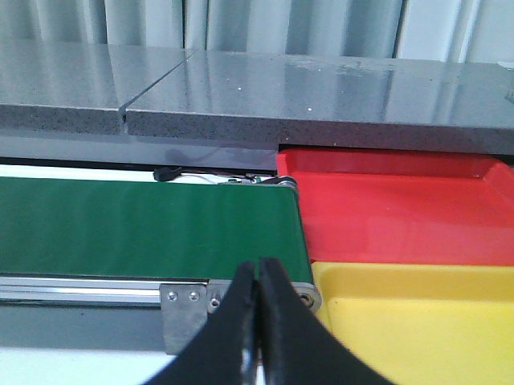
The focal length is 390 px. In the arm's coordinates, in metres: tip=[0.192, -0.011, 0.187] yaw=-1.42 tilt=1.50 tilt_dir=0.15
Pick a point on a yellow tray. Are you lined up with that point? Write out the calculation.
Yellow tray: at (418, 313)
Spot straight below the gripper: below the image
Gap right in the image ≈ 0.141 m
Gap up in the image ≈ 0.178 m
Image right, in the arm's axes = (cos(yaw), sin(yaw)) = (cos(-1.42), sin(-1.42)) = (0.150, -0.989)
Image up, in the arm's axes = (-sin(yaw), cos(yaw)) = (0.989, 0.150)
Move = gap right × image right + gap up × image up = 0.141 × (0.150, -0.989) + 0.178 × (0.989, 0.150) = (0.197, -0.113) m
Target = tip + move = (0.192, -0.011) + (0.197, -0.113) = (0.389, -0.124) m
Length of the move = √(0.197² + (-0.113)²) = 0.227 m
Lined up (within 0.02 m)? 0.227 ≥ 0.02, so no
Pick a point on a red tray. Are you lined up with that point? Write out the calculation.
Red tray: at (401, 212)
Spot straight below the gripper: below the image
Gap right in the image ≈ 0.182 m
Gap up in the image ≈ 0.345 m
Image right, in the arm's axes = (cos(yaw), sin(yaw)) = (cos(-1.42), sin(-1.42)) = (0.150, -0.989)
Image up, in the arm's axes = (-sin(yaw), cos(yaw)) = (0.989, 0.150)
Move = gap right × image right + gap up × image up = 0.182 × (0.150, -0.989) + 0.345 × (0.989, 0.150) = (0.369, -0.128) m
Target = tip + move = (0.192, -0.011) + (0.369, -0.128) = (0.561, -0.139) m
Length of the move = √(0.369² + (-0.128)²) = 0.391 m
Lined up (within 0.02 m)? 0.391 ≥ 0.02, so no
